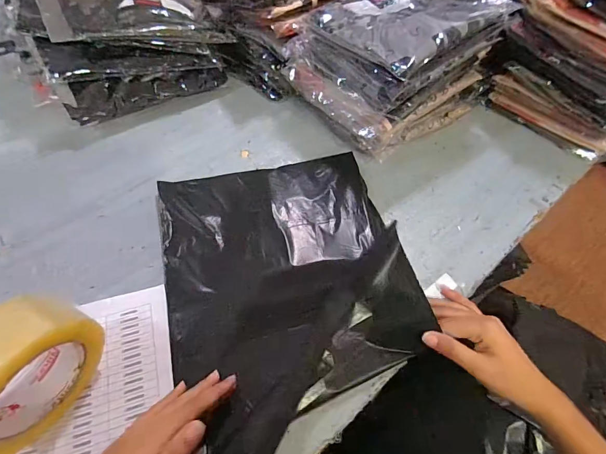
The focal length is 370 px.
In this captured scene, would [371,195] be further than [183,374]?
Yes

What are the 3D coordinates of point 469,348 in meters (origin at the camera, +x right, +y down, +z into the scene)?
(0.161, 0.117, 0.357)

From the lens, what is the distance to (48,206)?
479 mm

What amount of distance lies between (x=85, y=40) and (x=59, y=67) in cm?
5.0

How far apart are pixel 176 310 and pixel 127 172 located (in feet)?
0.731

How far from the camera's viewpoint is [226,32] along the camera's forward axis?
0.578 meters

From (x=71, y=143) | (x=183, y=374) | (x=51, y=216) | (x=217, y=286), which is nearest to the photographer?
(x=183, y=374)

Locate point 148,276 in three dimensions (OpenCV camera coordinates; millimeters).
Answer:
(-175, 56, 426)

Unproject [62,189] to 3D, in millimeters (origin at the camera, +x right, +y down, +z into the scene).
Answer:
(-320, -51, 497)

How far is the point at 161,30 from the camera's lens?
53.0cm

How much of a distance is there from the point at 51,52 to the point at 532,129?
2.356ft

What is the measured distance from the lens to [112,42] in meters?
0.505

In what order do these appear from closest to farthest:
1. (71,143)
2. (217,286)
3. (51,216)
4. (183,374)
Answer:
(183,374)
(217,286)
(51,216)
(71,143)

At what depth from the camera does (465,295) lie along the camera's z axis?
1.410 feet

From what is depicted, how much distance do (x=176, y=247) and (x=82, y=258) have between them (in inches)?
4.28

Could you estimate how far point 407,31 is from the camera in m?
0.440

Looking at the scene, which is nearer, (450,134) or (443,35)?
(443,35)

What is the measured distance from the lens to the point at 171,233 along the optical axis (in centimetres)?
44.9

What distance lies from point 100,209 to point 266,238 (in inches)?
8.78

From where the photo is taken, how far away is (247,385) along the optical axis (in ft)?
1.168

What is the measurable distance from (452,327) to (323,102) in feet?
1.095

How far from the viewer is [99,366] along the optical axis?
371mm
